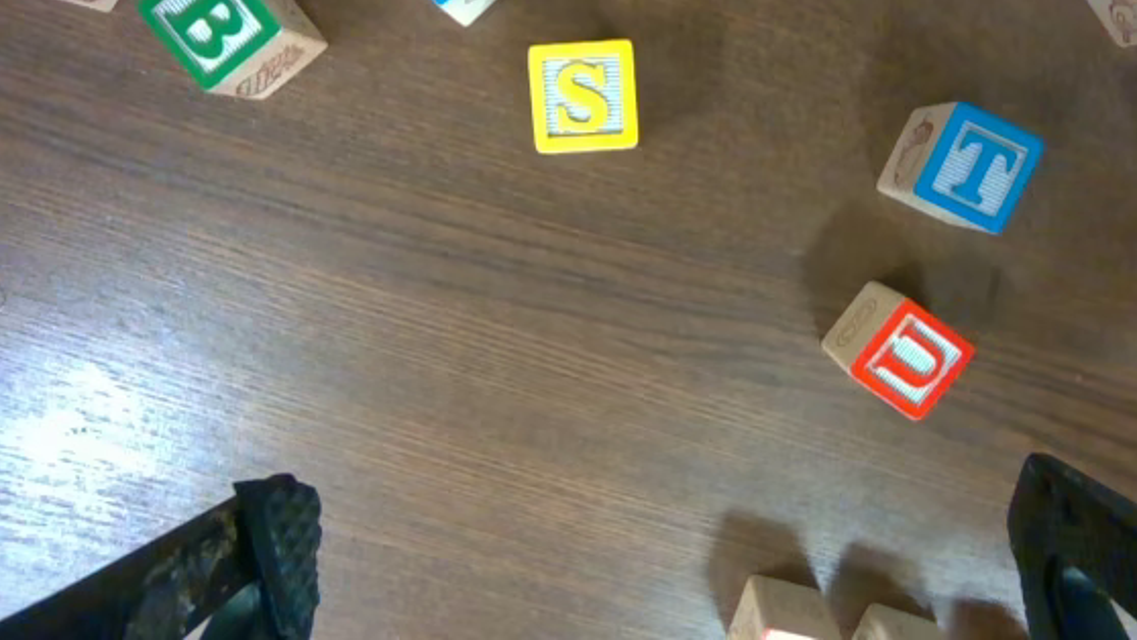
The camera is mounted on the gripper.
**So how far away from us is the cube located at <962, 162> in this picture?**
196 millimetres.

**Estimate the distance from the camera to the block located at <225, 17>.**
185 millimetres.

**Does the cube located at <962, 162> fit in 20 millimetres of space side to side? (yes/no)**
No.

